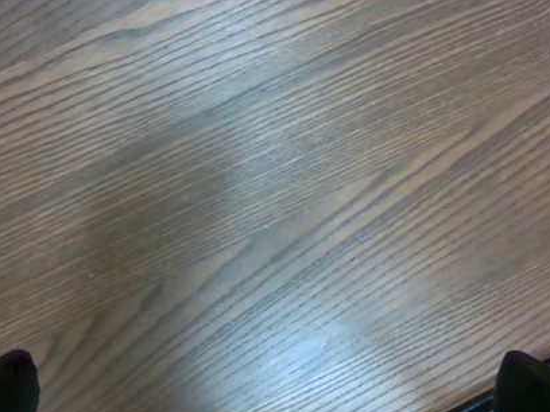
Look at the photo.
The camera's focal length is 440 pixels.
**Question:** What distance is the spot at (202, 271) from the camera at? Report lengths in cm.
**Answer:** Roughly 30.4cm from the viewpoint.

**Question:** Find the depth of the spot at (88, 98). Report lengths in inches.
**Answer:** Looks like 10.8in.

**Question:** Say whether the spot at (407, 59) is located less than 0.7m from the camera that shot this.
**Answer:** Yep

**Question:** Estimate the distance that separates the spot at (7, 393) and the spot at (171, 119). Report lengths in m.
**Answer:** About 0.229m.

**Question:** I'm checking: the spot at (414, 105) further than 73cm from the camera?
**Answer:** Nope

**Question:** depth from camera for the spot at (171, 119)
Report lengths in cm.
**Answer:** Depth: 28.5cm.

